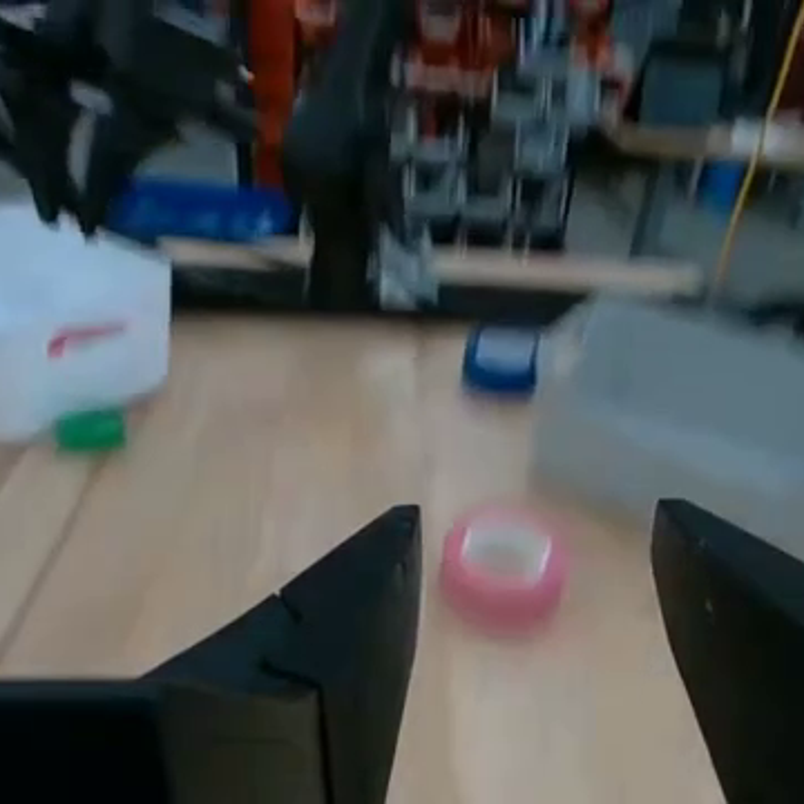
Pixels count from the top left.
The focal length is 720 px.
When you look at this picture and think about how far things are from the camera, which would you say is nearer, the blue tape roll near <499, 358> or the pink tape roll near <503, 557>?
The pink tape roll.

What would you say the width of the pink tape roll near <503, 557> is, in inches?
2.4 inches.

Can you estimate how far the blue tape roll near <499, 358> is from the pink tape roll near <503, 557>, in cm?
20.0 centimeters.

